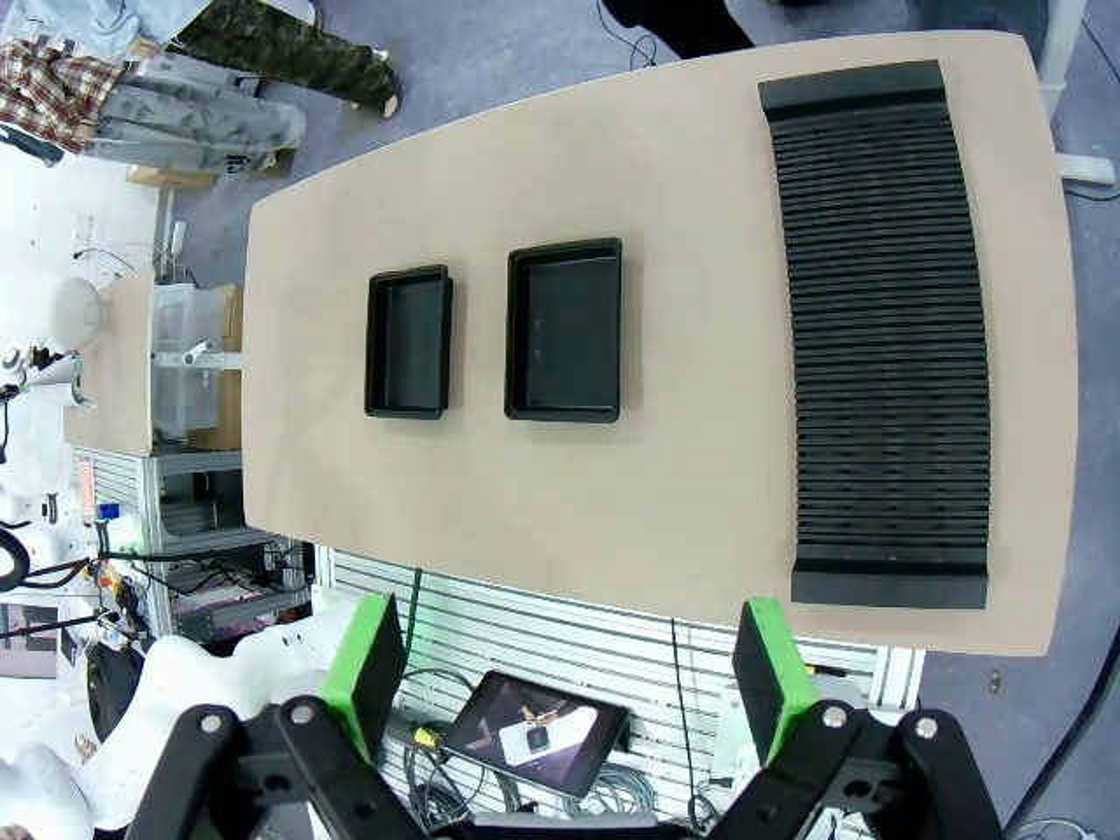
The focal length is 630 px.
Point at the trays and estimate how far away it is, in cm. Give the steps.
Location: (408, 340)
Opposite edges: (405, 416), (411, 269)
Size in the image = sqrt((411 - 405)^2 + (416 - 269)^2) = 147 px
True size ≈ 19.0 cm
Distance = focal length * true size / size in the image = 630 * 19.0 / 147 = 81.4 cm
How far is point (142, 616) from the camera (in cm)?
171.6
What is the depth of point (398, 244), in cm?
81.2
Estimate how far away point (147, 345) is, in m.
1.581
